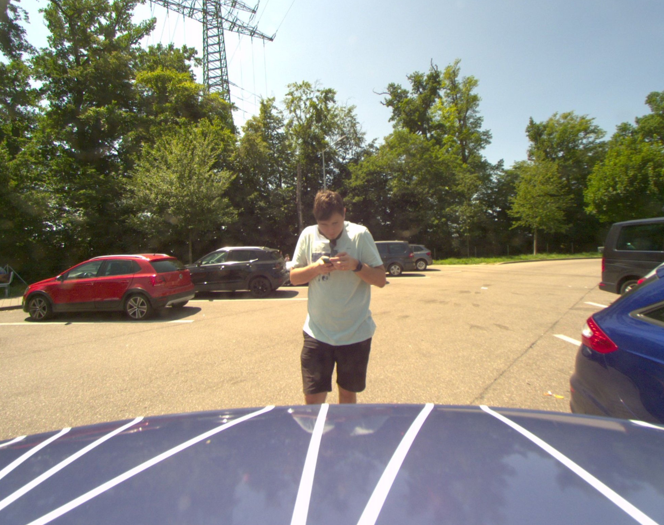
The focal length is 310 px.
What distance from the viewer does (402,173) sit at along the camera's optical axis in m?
28.6

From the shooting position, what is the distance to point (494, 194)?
36.6m

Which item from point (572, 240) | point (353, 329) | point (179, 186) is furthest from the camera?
point (572, 240)

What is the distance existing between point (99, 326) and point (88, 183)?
1788 cm

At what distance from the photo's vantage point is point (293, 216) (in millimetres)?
26667

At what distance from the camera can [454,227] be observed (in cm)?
2806

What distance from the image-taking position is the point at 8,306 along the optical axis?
30.1 ft

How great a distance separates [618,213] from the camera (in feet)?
89.5

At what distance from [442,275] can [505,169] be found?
117 ft

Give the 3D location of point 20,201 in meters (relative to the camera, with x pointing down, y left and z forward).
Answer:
(-2.54, 12.93, 12.50)

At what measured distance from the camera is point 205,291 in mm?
9507

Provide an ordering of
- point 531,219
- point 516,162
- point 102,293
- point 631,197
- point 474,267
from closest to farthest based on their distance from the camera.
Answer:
point 102,293
point 474,267
point 631,197
point 531,219
point 516,162

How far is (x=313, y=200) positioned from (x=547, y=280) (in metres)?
20.5

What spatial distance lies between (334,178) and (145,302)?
996 inches

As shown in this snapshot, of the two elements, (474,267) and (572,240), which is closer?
(474,267)

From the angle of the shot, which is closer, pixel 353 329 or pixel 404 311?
pixel 353 329

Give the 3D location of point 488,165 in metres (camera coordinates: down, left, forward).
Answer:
(-10.85, -17.55, 34.47)

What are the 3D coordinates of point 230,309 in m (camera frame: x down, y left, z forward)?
(1.29, 2.79, 8.50)

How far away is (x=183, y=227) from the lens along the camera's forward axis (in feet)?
53.7

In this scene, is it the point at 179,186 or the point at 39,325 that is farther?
the point at 179,186

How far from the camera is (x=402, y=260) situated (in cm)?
1468

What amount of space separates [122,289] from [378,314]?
6899 millimetres

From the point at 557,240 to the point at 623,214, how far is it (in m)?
11.0
